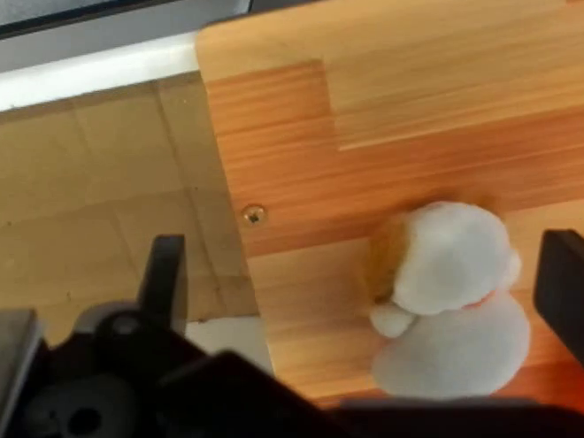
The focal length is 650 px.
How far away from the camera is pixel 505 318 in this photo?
0.208 m

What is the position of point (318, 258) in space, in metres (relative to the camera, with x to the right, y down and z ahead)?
(0.009, 0.013, 0.223)

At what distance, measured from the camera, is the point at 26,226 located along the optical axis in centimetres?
31.3

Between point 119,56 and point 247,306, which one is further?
point 247,306

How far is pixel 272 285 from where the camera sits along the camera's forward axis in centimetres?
22.7

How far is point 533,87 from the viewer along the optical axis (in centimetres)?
19.9

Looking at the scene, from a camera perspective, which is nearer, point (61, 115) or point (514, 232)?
point (514, 232)

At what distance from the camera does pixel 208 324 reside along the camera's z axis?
33.3cm

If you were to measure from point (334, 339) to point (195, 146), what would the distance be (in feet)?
0.370

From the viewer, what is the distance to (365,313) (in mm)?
234

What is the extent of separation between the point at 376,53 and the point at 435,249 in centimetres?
6.2

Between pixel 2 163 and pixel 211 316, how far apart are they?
0.417 feet

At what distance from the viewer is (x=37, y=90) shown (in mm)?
207

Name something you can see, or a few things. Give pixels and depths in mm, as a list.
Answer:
- doll [457, 258]: 199 mm

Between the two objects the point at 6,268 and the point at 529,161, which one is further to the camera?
the point at 6,268

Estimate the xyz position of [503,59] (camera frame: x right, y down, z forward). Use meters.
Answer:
(0.063, -0.048, 0.195)

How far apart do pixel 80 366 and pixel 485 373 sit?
0.138 metres

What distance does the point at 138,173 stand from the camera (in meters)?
0.302
